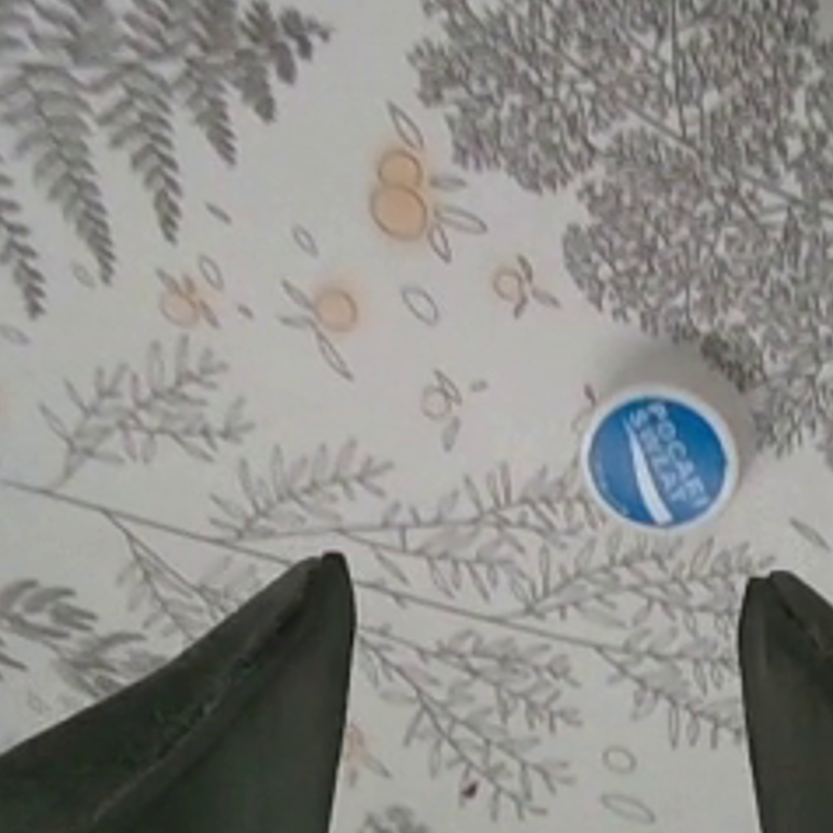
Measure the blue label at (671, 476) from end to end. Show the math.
Real size ≈ 2.5 cm
Endpoints: (608, 413), (707, 512)
Size in the image = √((707 - 608)² + (512 - 413)²) = 140 px
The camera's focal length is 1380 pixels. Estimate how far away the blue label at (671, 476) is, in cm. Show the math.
Depth = focal length × real size / size in the image = 1380 × 2.5 / 140 = 24.6 cm
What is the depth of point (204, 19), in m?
0.255
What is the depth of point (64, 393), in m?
0.289
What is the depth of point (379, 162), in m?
0.254
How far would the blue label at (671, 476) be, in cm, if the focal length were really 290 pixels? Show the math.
Depth = focal length × real size / size in the image = 290 × 2.5 / 140 = 5.2 cm
